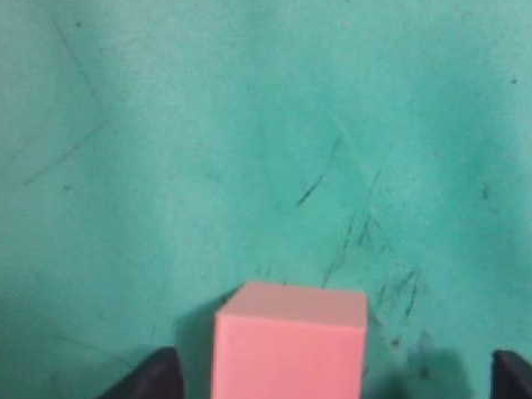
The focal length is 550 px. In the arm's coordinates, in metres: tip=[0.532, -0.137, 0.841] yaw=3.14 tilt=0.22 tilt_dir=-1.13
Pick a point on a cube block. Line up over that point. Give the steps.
Cube block: pixel (290, 377)
Where the gripper would land: (332, 349)
Offset right in the image ≈ -0.008 m
Offset up in the image ≈ -0.003 m
Image right, in the arm's axes = (cos(yaw), sin(yaw)) = (cos(3.14), sin(3.14)) = (-1.000, 0.002)
Image up, in the arm's axes = (-sin(yaw), cos(yaw)) = (-0.002, -1.000)
Move = offset right × image right + offset up × image up = -0.008 × (-1.000, 0.002) + (-0.003) × (-0.002, -1.000) = (0.008, 0.003) m
Target = tip + move = (0.532, -0.137) + (0.008, 0.003) = (0.540, -0.134) m
Distance to move = √(0.008² + 0.003²) = 0.009 m
Lined up already (within 0.02 m)? 0.009 < 0.02, so yes
